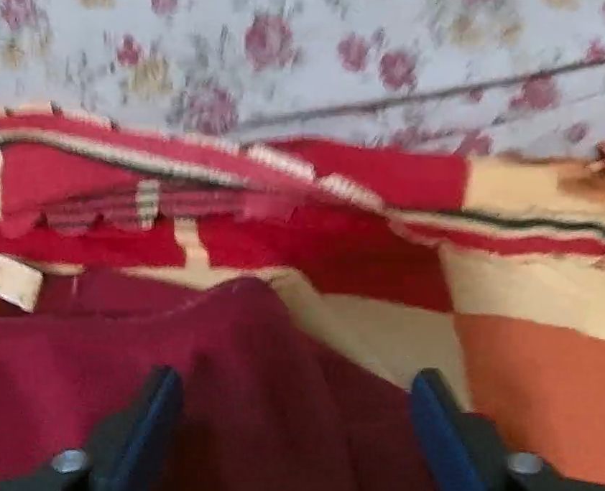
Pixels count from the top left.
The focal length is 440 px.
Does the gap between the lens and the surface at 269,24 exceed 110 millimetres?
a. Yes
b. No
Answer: a. Yes
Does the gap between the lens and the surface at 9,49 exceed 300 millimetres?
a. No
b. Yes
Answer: a. No
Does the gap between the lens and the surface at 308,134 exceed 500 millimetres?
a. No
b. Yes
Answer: a. No
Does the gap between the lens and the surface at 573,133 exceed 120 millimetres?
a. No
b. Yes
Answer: b. Yes
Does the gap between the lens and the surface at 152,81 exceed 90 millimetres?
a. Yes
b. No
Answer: a. Yes
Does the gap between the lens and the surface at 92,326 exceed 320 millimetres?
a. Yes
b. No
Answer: b. No
